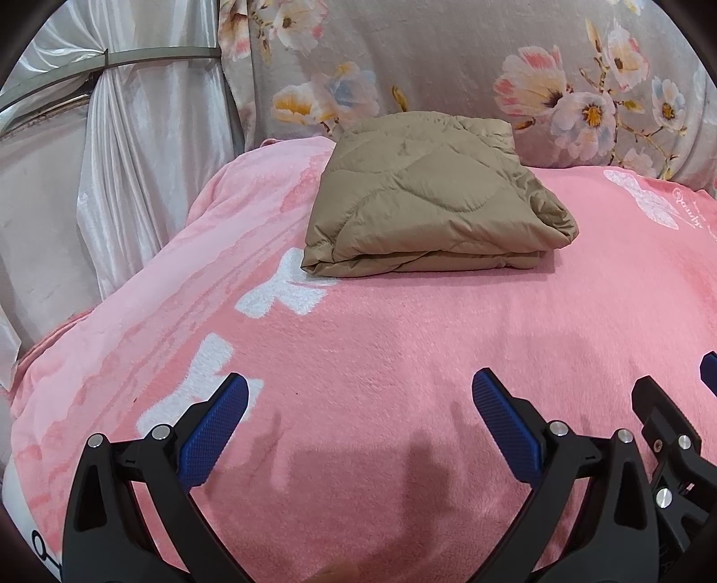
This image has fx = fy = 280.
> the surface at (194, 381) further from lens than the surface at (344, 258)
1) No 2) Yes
1) No
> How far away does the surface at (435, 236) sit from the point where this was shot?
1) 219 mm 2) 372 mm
1) 219 mm
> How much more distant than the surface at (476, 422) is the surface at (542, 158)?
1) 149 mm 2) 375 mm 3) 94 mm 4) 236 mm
2) 375 mm
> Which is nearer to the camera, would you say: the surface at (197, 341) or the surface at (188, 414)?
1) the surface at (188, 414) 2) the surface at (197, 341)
1) the surface at (188, 414)
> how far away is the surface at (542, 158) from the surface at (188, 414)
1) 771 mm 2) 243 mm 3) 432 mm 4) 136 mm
1) 771 mm
